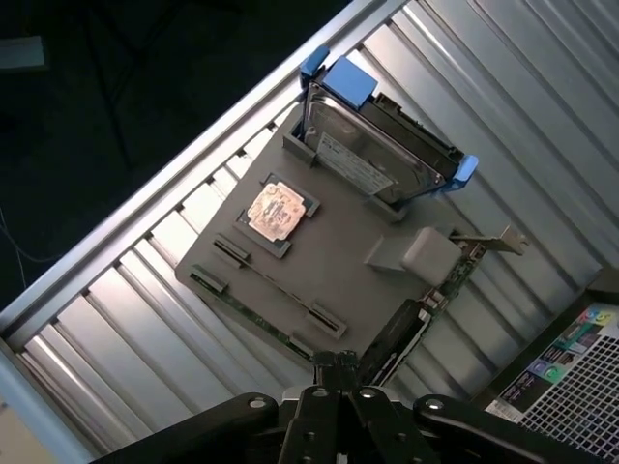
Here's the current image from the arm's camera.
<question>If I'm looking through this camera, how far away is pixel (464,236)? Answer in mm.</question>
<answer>309 mm</answer>
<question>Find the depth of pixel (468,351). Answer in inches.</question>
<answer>14.8 in</answer>
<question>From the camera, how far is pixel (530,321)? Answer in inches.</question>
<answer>15.0 in</answer>
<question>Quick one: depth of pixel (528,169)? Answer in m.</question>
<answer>0.384 m</answer>
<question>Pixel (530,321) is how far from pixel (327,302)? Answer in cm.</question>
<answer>20.8 cm</answer>
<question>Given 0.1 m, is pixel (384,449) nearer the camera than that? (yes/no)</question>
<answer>yes</answer>
